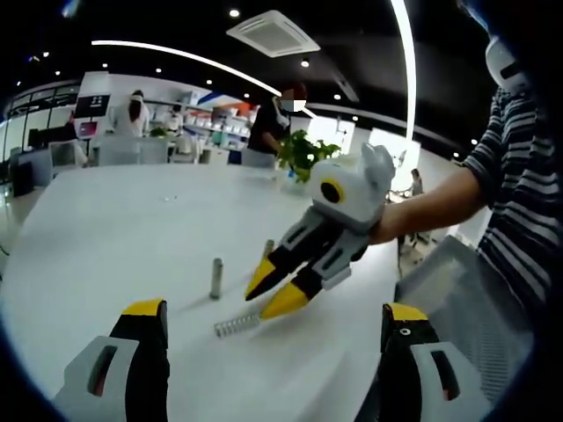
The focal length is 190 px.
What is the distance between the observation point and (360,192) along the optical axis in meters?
0.147

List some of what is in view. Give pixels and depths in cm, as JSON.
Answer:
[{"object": "spring", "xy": [236, 326], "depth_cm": 17.9}, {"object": "pin", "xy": [217, 277], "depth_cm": 19.9}]

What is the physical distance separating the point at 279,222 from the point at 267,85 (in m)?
4.738

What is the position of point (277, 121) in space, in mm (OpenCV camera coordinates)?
(-10, -757, 1325)

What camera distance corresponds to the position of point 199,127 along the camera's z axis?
3.968 m

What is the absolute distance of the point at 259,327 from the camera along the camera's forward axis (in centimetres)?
18.8

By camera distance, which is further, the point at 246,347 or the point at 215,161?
the point at 215,161

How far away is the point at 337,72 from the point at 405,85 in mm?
1396

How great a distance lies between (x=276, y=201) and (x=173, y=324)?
584mm

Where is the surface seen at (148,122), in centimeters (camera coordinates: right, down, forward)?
(-163.0, -119.5, 167.5)

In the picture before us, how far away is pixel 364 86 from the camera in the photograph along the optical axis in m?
2.957

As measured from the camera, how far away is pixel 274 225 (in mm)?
481

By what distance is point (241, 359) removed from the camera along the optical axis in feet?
0.468

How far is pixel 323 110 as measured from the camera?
4.824 meters

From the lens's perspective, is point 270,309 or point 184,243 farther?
point 184,243

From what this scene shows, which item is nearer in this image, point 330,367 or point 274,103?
point 330,367

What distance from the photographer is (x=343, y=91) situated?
3.523 metres

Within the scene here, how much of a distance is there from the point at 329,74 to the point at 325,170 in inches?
165.18
